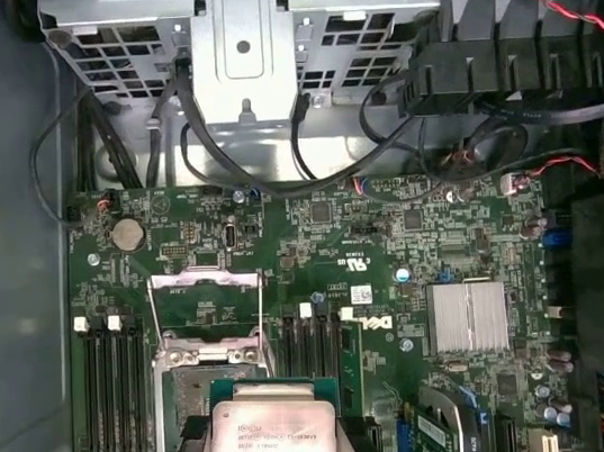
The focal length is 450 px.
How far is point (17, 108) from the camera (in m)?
0.23
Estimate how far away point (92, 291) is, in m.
0.28
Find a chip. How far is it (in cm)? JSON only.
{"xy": [319, 209], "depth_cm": 28.4}
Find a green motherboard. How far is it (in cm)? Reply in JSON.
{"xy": [346, 303], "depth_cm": 28.0}
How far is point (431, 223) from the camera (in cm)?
28.2
